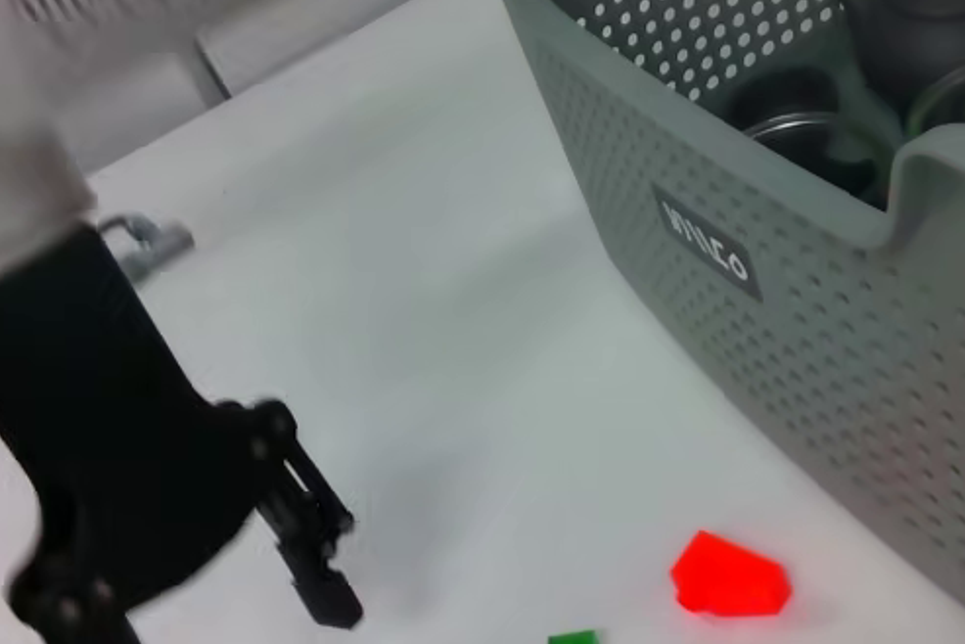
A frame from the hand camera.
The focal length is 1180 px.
Locate the dark teapot in 3D relative to the camera. Output x, y, z in centimetres, where the axes are x right, y forward, z up.
(19.9, 49.8, 12.7)

